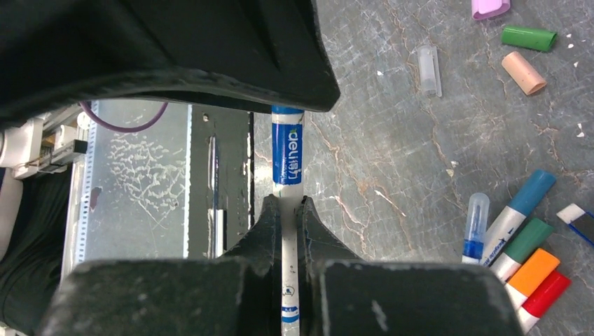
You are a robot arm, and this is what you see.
Prompt: Camera-to-point (154,127) range? No need to be exact. Tell me briefly.
Response: Depth: 0.51 m.

Prompt: How far is point (146,215) from where the picture was taken? No need to be exact. Tell me briefly.
Response: Roughly 0.48 m from the viewpoint.

Prompt: I'd like to know which is nearer the camera: point (198,110) or point (331,43). Tell me briefly.
Response: point (331,43)

Prompt: Straight-line distance, point (240,164) to point (154,127)? No need to be exact. Tell me briefly.
Response: Around 0.22 m.

Prompt: how far away is point (198,110) from point (115,142)
No need to be exact. Tell me briefly.
Response: approx 0.26 m

